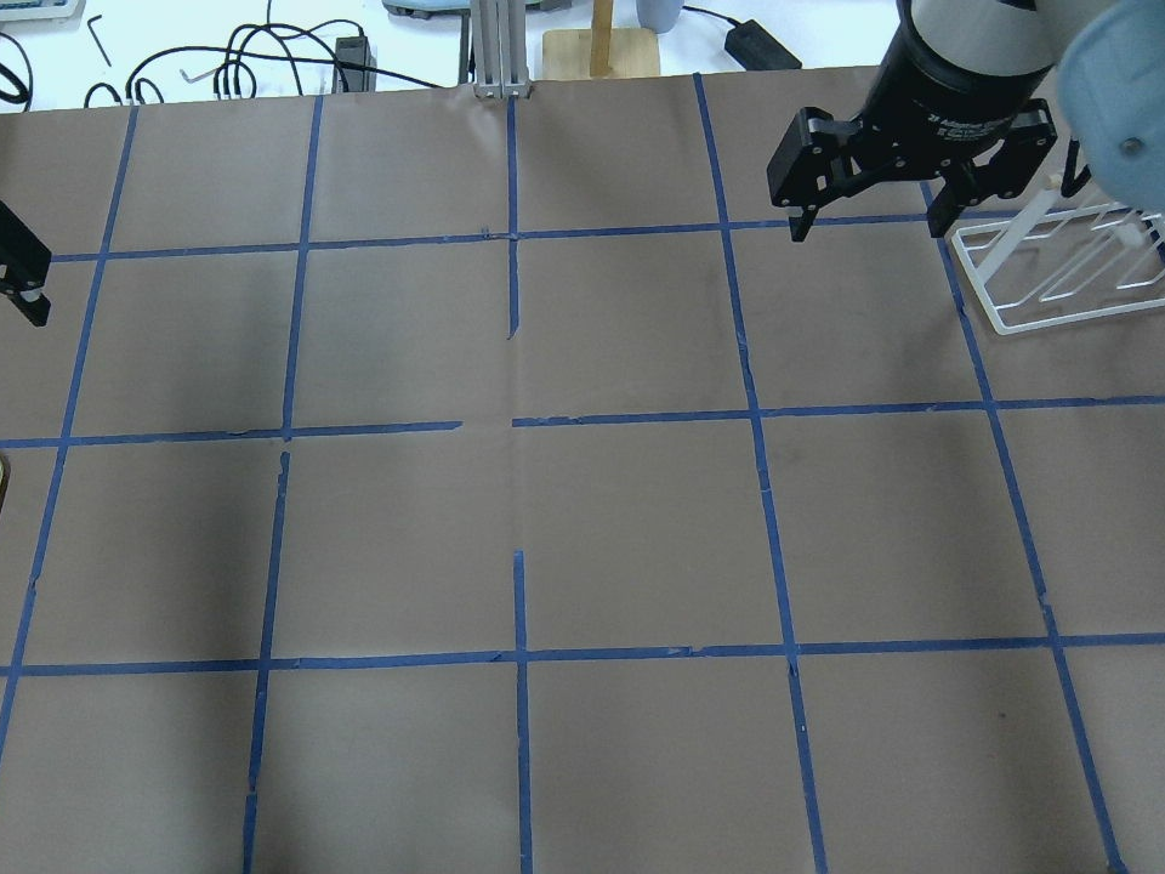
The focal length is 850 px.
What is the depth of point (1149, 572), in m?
0.789
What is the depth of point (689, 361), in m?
0.904
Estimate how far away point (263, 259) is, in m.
0.990
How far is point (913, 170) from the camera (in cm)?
50.0
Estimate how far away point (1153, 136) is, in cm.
26.4
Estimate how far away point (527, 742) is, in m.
0.753
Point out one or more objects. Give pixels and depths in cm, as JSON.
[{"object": "aluminium frame post", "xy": [500, 63], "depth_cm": 101.8}, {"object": "white wire cup rack", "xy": [1033, 271], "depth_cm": 91.5}, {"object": "wooden mug tree stand", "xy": [601, 51], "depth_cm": 114.9}, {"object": "blue cup on desk", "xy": [659, 16], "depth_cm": 117.9}, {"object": "black power adapter", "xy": [748, 43], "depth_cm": 116.0}]
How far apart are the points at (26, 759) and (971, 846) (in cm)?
82.7
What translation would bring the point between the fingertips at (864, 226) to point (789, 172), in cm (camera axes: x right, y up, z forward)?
-7.5, 1.4, -7.0
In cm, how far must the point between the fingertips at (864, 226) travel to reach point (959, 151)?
12.7
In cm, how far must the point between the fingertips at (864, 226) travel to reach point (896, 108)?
14.2
